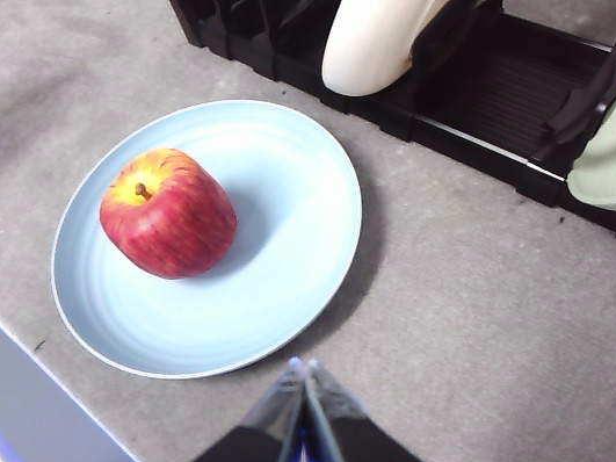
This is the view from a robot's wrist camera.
What is the depth value of the plate in cm? No need to be exact.
Answer: 33 centimeters.
What is the depth value of the rack in cm? No need to be exact.
Answer: 35 centimeters.
What is the depth value of the apple in cm? No need to be exact.
Answer: 28 centimeters.
Would the plate make it through a 10 centimeters-wide passage? Write 1 for yes and 0 for no.
Answer: 0
Does a 10 centimeters opening suffice to grasp the apple across its width? Write 1 for yes and 0 for no.
Answer: 1
